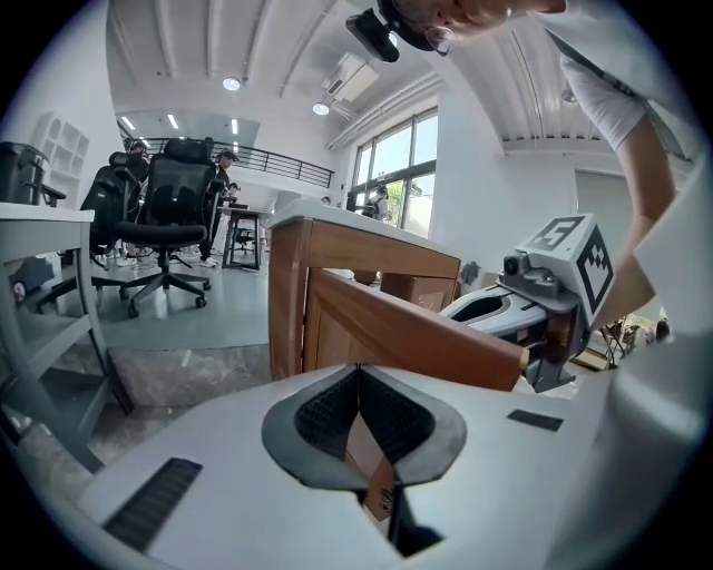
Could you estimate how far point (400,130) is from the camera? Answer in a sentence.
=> Seen from the camera, point (400,130) lies at a depth of 13.0 ft.
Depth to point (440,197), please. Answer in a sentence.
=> Point (440,197) appears at a camera distance of 9.7 ft.
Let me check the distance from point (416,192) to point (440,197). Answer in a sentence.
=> The distance of point (416,192) from point (440,197) is about 3.2 ft.
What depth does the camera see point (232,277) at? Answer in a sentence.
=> Along the camera's viewing axis, point (232,277) is 5.1 ft out.
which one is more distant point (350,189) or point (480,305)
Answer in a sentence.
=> Seen from the camera, of point (350,189) and point (480,305) the further one is point (350,189).
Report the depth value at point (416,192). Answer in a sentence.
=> The range from the camera to point (416,192) is 12.3 ft.
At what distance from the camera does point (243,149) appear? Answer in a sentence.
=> In camera coordinates, point (243,149) has a depth of 13.9 ft.
